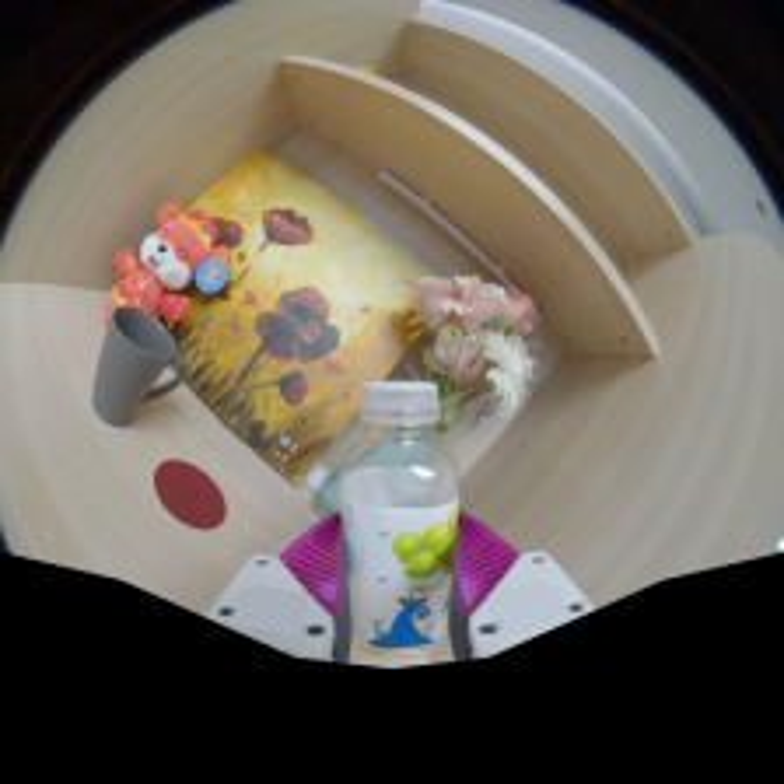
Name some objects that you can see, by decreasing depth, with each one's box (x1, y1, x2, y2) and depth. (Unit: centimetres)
1. poppy flower painting: [178, 154, 430, 486]; 44.5 cm
2. pink and white flowers: [413, 276, 539, 430]; 38.0 cm
3. wooden shelf: [284, 56, 658, 357]; 34.6 cm
4. red plush toy: [105, 203, 242, 329]; 30.3 cm
5. red coaster: [154, 458, 228, 528]; 25.0 cm

